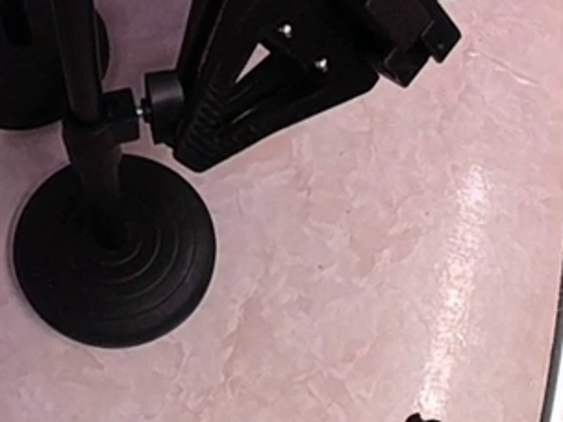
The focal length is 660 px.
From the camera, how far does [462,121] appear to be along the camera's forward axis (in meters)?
0.431

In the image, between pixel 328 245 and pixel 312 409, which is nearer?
pixel 312 409

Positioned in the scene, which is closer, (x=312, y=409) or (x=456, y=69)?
(x=312, y=409)

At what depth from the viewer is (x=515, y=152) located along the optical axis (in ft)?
1.401

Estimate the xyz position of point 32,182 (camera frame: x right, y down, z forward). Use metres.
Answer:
(-0.146, -0.016, 0.367)

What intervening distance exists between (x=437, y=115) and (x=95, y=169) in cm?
25.9

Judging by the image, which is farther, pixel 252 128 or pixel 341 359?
pixel 341 359

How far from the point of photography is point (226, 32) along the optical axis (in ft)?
0.695

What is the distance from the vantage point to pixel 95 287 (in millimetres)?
335

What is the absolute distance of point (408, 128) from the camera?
16.60 inches

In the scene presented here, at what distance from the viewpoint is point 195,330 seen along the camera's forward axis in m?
0.350

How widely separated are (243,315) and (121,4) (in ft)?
0.754

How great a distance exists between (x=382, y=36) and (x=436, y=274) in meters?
0.205

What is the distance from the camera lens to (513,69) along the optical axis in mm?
457

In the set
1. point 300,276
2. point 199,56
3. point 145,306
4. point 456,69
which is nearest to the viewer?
point 199,56

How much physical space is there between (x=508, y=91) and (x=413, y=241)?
0.470 ft

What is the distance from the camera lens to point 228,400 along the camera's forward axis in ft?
1.109

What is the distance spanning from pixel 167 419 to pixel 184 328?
1.98 inches

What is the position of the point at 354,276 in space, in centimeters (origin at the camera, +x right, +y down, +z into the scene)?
(4.2, 3.8, 37.6)

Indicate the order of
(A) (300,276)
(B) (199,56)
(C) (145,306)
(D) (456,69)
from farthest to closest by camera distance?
(D) (456,69), (A) (300,276), (C) (145,306), (B) (199,56)

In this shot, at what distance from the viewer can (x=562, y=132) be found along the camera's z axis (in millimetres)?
441

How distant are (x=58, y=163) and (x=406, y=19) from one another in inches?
9.66

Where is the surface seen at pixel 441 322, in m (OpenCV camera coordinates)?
(0.094, 0.066, 0.374)
